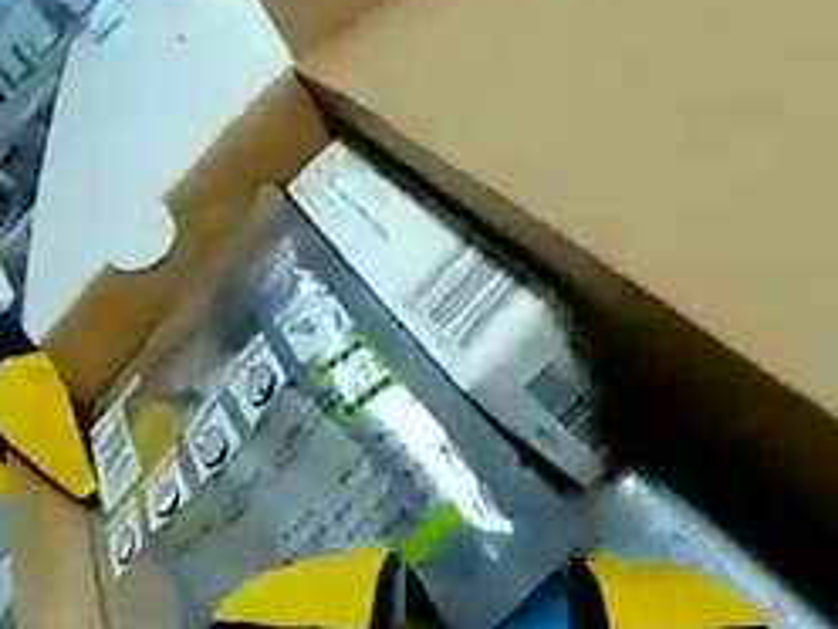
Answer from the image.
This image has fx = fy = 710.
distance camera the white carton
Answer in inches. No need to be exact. ~6 in
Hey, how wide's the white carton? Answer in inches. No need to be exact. ~1 in
